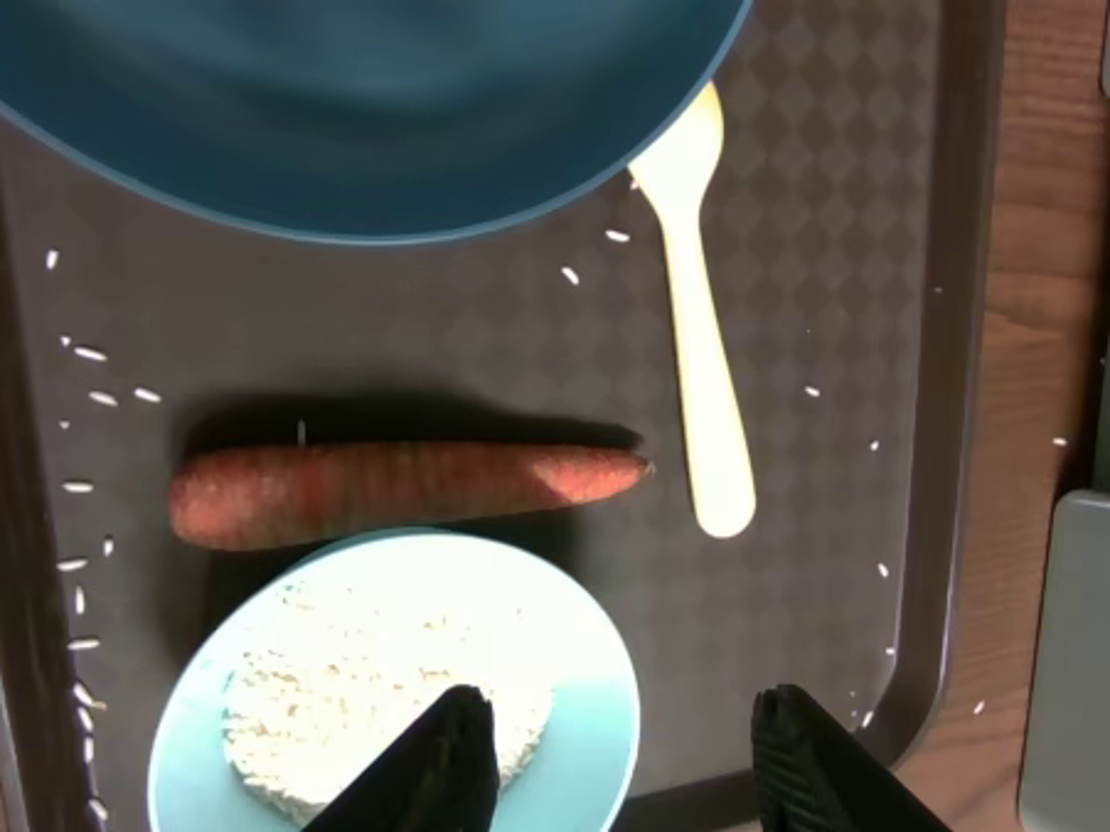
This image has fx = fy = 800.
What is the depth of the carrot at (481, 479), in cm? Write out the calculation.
Real size ~ 13.0 cm
Edge pixels: (171, 505), (651, 465)
Size in the image = sqrt((651 - 171)**2 + (505 - 465)**2) = 482 px
Distance from the camera = focal length * real size / size in the image = 800 * 13.0 / 482 = 21.6 cm
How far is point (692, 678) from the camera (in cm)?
28.0
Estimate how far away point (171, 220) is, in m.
0.198
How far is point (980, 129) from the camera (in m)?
0.274
